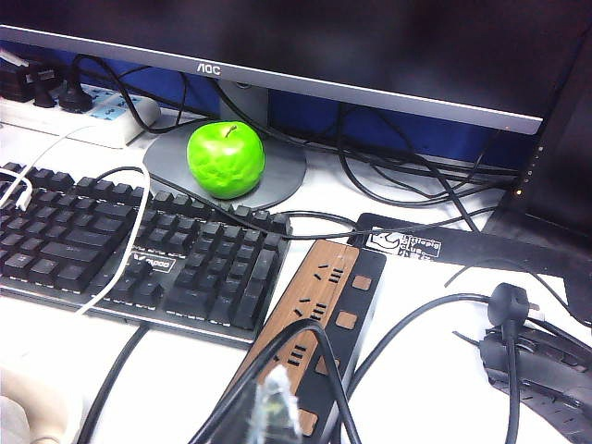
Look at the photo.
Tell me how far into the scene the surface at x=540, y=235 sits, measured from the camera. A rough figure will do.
Approx. 44 centimetres.
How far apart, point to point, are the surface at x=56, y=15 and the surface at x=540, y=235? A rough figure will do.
Approx. 54 centimetres.
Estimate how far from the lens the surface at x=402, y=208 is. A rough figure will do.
Approx. 49 centimetres.
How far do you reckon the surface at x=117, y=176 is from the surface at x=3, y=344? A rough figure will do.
Approx. 23 centimetres.
